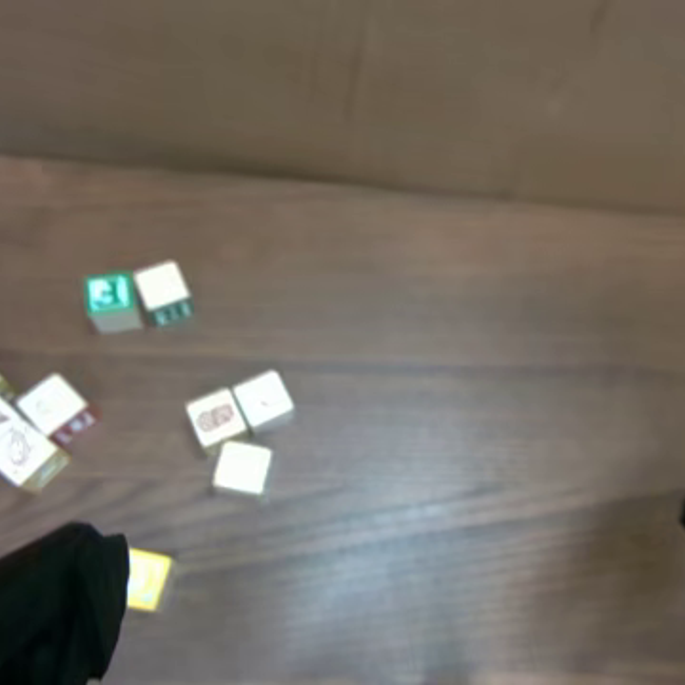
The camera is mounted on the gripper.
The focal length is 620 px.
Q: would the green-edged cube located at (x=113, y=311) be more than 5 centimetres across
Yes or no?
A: no
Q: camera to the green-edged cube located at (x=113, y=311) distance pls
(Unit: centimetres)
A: ~41.9 centimetres
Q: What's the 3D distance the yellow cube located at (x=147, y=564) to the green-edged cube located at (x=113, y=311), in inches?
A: ~6.7 inches
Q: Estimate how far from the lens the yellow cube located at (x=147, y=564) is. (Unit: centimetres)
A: ~36.0 centimetres
